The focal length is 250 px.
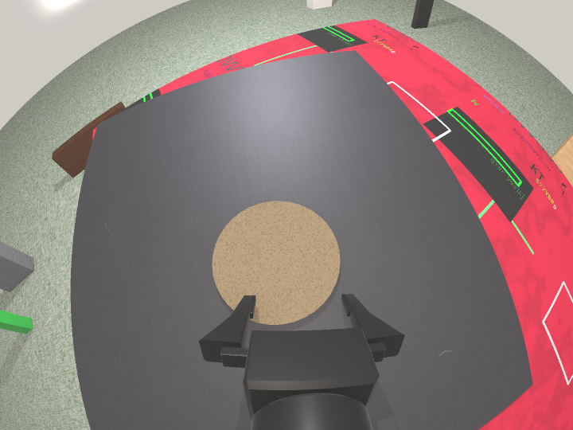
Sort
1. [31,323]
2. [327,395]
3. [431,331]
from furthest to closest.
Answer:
[31,323] > [431,331] > [327,395]

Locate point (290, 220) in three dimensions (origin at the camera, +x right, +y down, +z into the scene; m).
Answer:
(0.003, 0.004, 0.201)

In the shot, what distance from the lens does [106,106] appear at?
1579 mm

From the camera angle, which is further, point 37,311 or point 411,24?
point 411,24

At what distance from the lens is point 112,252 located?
0.668 ft

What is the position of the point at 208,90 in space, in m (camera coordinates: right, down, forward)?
(-0.104, -0.165, 0.295)

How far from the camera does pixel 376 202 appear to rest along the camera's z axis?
0.207 metres

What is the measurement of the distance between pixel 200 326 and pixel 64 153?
1665 millimetres

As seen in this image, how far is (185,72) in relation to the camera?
1.618 m

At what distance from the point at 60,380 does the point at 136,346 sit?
4.575 ft

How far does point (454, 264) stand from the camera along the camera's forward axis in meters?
0.177

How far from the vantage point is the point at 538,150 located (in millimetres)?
226

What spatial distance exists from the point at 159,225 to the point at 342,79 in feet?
0.896

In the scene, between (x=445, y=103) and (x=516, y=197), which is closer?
(x=516, y=197)

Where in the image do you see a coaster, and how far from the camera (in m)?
[277, 261], 0.187 m

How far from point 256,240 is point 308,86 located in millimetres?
203

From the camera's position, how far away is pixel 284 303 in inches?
6.82

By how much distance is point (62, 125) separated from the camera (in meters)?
1.600
